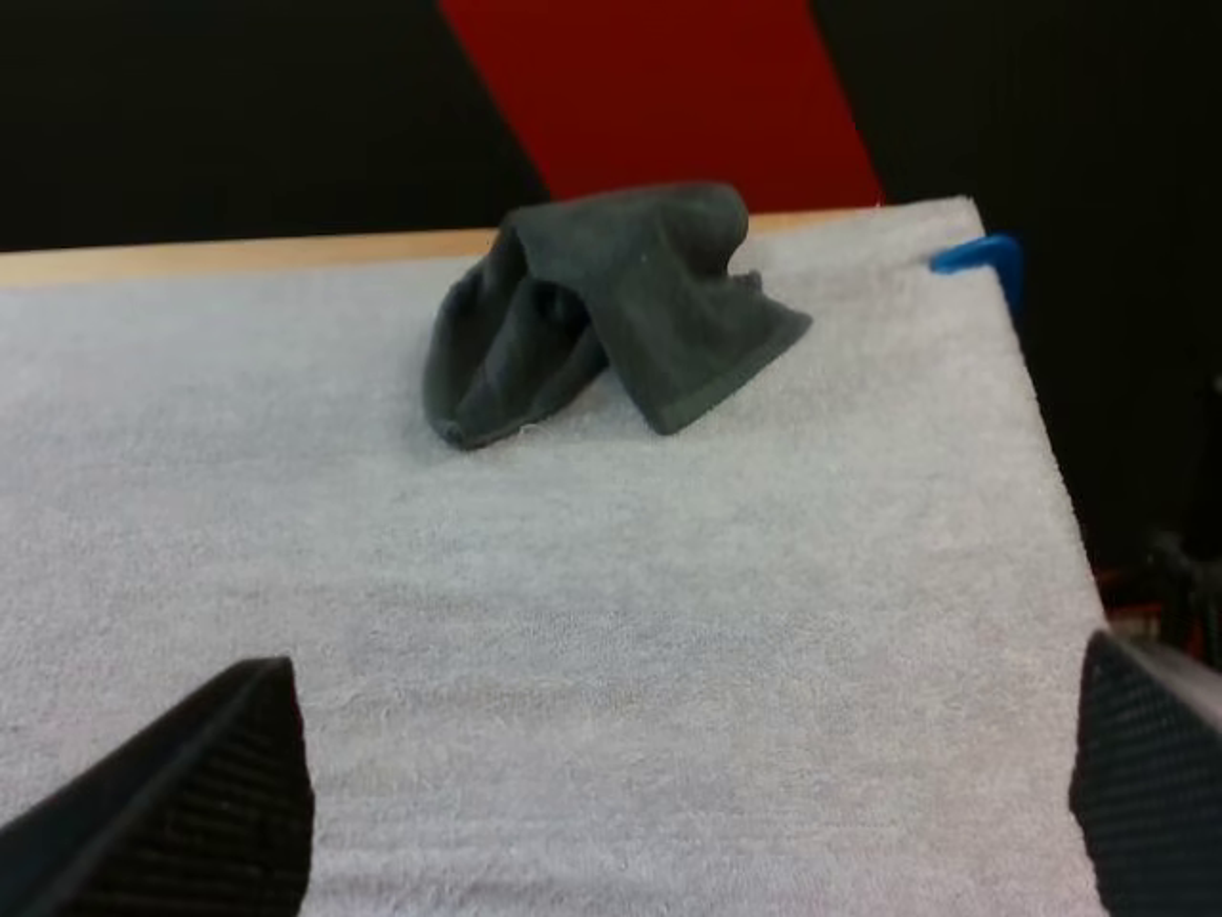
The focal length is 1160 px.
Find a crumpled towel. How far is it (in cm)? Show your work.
Location: (594, 316)
Edge pixels: (434, 328), (777, 301)
Apparent size = sqrt((777 - 434)**2 + (328 - 301)**2) = 344 px
True size ~ 20.0 cm
Distance = focal length * true size / apparent size = 1160 * 20.0 / 344 = 67.4 cm
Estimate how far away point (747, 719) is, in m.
0.471
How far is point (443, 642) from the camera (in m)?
0.518
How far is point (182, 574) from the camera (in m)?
0.570
